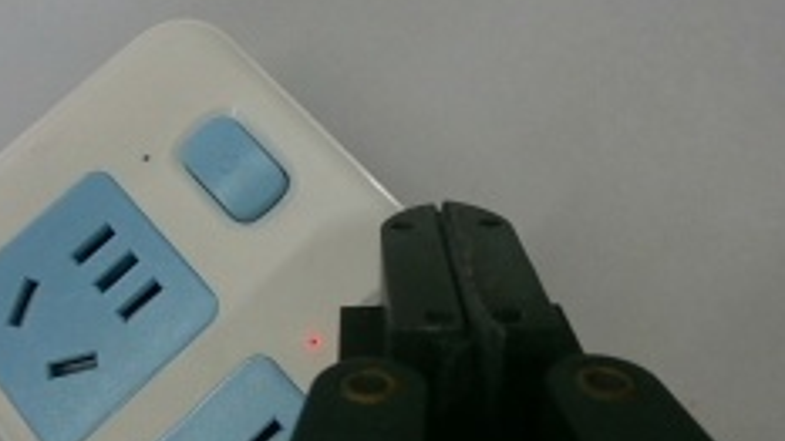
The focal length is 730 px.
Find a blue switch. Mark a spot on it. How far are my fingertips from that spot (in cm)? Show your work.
Where the fingertips would meet: pixel (443, 264), depth ≈ 11.4 cm
Blue switch: pixel (230, 163), depth ≈ 12.1 cm
Forward = object depth - fingertip depth = 12.1 - 11.4 = 0.7 cm
Right of the fingertips ≈ -3.4 cm
Down from the fingertips ≈ -1.6 cm
Straight-line distance = √(forward² + right² + down²) = √(0.7² + (-3.4)² + (-1.6)²) = 3.8 cm
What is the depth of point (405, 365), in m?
0.075
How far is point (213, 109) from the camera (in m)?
0.125
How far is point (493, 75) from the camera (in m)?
0.156
